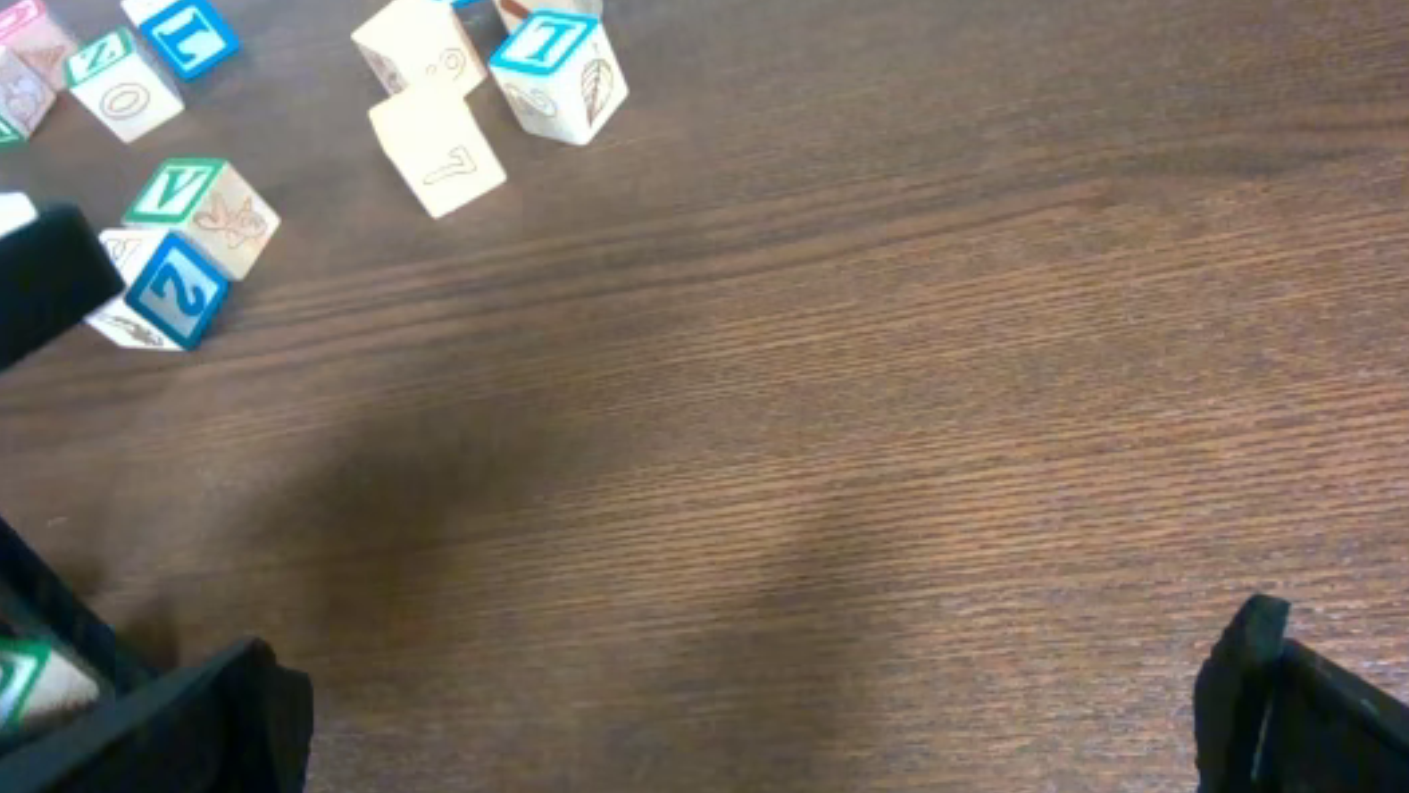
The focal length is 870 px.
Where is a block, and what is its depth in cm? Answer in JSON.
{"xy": [170, 12], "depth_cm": 37.8}
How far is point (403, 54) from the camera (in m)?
0.315
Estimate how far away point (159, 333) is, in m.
0.287
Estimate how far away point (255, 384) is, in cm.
28.0
